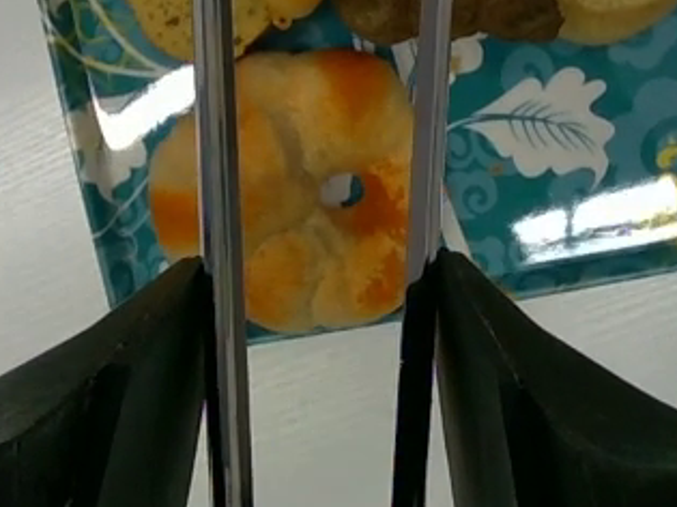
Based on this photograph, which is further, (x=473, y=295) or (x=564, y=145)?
(x=564, y=145)

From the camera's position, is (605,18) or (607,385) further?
(605,18)

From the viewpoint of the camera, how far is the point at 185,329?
0.129 m

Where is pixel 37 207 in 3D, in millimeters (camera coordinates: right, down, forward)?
(-127, -20, 360)

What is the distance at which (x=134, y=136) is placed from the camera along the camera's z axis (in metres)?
0.347

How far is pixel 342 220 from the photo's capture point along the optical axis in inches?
12.73

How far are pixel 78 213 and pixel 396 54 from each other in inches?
5.84

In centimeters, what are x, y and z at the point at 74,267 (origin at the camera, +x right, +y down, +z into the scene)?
(-11.2, 0.5, 36.3)

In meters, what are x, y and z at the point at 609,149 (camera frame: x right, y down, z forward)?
(0.106, -0.041, 0.328)

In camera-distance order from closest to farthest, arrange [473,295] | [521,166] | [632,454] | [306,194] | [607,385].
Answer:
1. [632,454]
2. [607,385]
3. [473,295]
4. [306,194]
5. [521,166]

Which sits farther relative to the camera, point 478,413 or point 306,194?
point 306,194

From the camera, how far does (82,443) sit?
0.277 feet

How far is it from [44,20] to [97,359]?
0.873ft

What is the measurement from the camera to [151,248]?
358 mm

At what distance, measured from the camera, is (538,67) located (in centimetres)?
32.4

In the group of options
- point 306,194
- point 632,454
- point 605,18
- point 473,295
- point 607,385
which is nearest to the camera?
point 632,454

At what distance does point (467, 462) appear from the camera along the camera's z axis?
11.9 centimetres

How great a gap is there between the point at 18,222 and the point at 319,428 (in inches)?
6.07

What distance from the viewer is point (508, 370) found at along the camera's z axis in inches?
3.71

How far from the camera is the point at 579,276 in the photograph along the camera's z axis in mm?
339

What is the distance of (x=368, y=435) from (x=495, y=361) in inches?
10.86
